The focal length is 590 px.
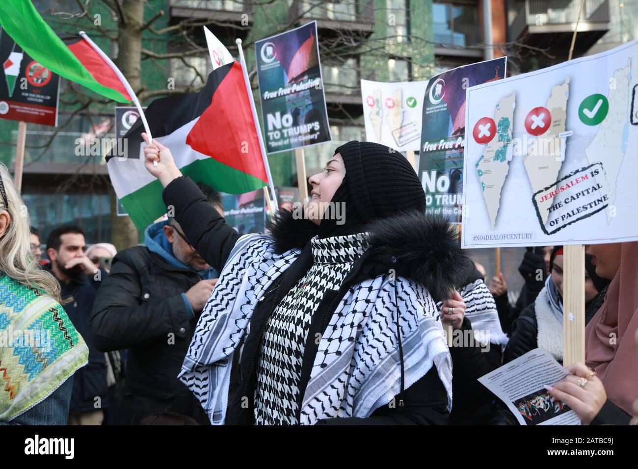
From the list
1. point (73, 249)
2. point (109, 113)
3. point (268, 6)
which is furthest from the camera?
point (268, 6)

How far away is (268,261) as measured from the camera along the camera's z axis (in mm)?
2283

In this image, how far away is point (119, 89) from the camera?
3260 millimetres

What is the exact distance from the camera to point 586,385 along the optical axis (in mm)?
1648

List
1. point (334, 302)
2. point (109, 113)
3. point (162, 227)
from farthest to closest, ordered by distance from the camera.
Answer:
point (109, 113) > point (162, 227) > point (334, 302)

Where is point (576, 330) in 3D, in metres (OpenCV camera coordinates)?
(0.78, 0.29, 1.78)

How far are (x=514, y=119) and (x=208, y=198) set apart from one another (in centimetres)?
174

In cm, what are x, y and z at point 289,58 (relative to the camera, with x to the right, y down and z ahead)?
(-22, -134, 450)

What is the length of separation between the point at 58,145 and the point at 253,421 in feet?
60.7

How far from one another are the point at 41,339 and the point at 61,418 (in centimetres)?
27

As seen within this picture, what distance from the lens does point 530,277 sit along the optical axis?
494 cm

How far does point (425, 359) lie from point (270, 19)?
8837mm

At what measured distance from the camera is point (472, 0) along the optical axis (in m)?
23.1

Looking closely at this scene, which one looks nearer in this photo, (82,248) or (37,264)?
(37,264)

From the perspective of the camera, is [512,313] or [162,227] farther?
[512,313]

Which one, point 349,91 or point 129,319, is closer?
point 129,319

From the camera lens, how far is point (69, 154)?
18562 mm

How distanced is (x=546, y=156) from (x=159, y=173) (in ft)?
5.15

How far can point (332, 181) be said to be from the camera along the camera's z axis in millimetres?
2109

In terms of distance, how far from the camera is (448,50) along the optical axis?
2114 centimetres

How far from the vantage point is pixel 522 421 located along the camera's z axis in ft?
5.84

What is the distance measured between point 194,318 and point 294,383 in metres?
1.22

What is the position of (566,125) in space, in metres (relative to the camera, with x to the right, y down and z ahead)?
(0.80, -0.35, 1.92)
